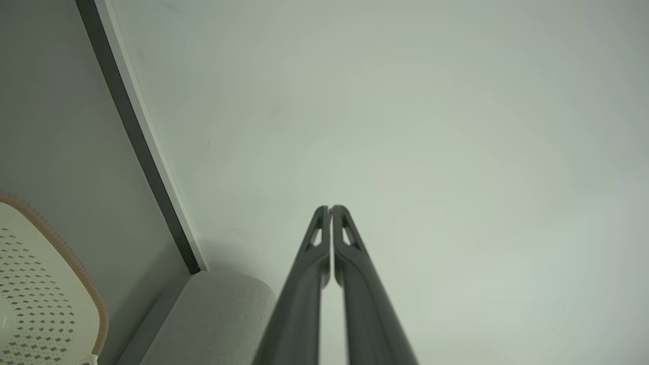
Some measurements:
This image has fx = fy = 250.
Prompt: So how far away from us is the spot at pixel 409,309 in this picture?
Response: Maybe 952 mm.

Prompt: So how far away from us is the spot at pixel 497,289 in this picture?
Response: Maybe 873 mm.

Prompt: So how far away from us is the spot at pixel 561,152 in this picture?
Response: Maybe 596 mm.

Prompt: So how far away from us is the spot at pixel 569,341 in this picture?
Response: Maybe 1041 mm.

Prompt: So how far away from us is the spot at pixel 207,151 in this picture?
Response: Maybe 633 mm.

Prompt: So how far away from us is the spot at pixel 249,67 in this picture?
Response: Maybe 527 mm.

